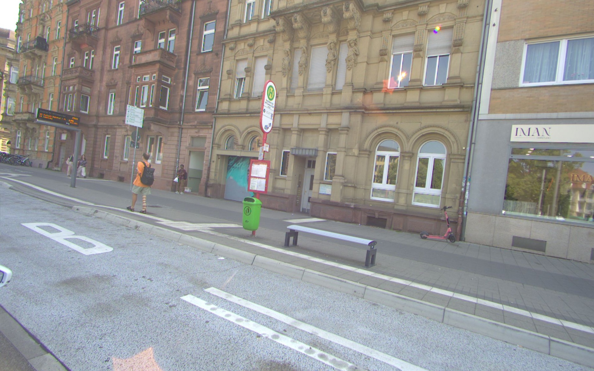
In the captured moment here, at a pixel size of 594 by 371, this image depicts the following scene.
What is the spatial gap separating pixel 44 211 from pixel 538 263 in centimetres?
1328

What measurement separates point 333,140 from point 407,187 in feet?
12.9

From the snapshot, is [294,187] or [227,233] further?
[294,187]

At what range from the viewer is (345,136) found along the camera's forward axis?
1336 cm

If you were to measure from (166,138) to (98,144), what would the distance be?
968 cm

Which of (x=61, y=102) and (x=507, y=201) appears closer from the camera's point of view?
(x=507, y=201)

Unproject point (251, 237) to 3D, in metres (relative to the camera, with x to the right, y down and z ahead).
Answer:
(-1.08, 0.98, 7.04)

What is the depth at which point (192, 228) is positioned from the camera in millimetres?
7260

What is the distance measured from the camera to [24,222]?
659cm

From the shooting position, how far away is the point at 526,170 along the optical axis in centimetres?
1492

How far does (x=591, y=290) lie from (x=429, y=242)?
436 centimetres

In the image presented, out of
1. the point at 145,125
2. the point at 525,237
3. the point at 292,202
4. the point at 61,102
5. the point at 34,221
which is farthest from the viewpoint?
the point at 61,102

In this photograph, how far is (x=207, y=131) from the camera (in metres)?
18.5

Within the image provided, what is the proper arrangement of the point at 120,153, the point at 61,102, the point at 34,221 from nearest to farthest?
the point at 34,221 < the point at 120,153 < the point at 61,102

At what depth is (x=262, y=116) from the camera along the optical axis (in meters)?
6.94

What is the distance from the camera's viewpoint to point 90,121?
85.2 ft

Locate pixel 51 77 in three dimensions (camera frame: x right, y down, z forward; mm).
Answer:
(-24806, -11222, 30641)

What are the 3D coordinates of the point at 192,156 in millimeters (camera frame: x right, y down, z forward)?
(-6915, -2341, 19915)

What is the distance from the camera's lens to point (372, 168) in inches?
527

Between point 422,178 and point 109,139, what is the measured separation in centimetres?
2436

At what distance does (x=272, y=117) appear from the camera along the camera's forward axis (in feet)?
24.1

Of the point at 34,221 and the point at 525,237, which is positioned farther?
the point at 525,237

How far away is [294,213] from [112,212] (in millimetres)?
8028
